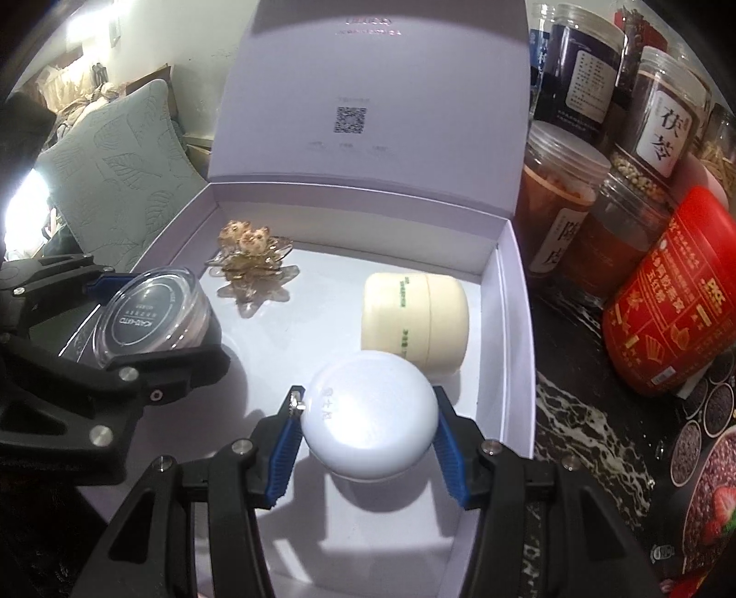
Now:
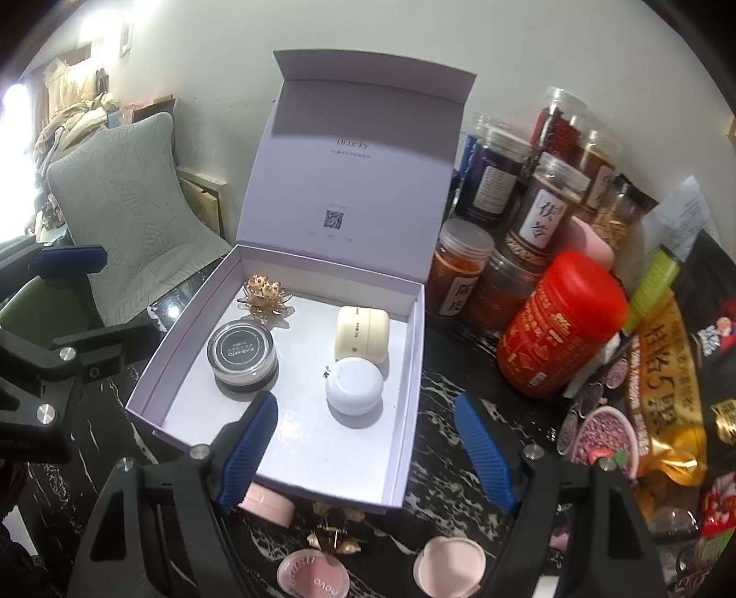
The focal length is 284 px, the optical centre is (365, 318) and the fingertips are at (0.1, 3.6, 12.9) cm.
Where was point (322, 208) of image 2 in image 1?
[330, 105]
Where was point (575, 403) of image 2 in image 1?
[694, 409]
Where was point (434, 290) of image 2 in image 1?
[522, 231]
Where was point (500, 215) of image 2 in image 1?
[600, 126]
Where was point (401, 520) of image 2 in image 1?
out of view
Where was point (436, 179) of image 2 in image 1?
[509, 59]
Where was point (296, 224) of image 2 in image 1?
[292, 136]
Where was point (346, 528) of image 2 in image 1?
out of view
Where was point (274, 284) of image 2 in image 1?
[258, 232]
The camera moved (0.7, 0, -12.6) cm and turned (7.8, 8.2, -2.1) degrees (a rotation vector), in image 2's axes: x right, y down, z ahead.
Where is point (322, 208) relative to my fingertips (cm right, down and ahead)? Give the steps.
Same point in image 1: (330, 105)
Lens distortion: too large to triangulate
Estimated depth: about 28.4 cm
Right of the camera: about -4.7 cm
Down from the camera: about -11.8 cm
Offset = (right, down, depth) - fingertips = (-4.7, -11.8, 28.4) - (0.1, 3.6, 12.9) = (-4.8, -15.4, 15.5) cm
Would the fingertips close on that exact spot? no
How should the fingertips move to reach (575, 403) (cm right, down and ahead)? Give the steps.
Same point in image 1: (694, 409)
Lens distortion: too large to triangulate
Estimated depth: about 24.2 cm
Right of the camera: about 23.4 cm
Down from the camera: about 9.5 cm
Offset = (right, down, depth) - fingertips = (23.4, 9.5, 24.2) - (0.1, 3.6, 12.9) = (23.3, 5.9, 11.3) cm
Would the fingertips close on that exact spot? no
